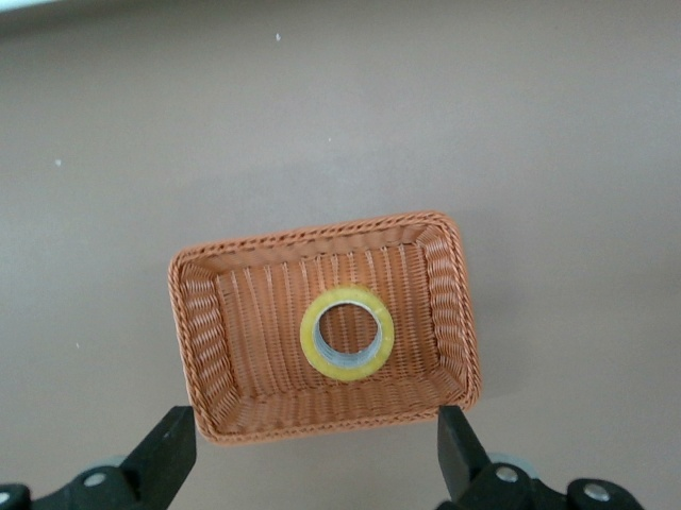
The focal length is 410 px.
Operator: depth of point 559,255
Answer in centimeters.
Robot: 53.0 cm
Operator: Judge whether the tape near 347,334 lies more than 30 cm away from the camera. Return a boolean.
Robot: true
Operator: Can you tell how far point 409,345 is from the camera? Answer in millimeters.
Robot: 537 mm
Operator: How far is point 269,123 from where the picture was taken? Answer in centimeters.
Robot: 52.8 cm
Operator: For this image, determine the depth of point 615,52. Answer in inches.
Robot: 20.2 in
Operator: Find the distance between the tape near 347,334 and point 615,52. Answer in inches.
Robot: 19.4 in
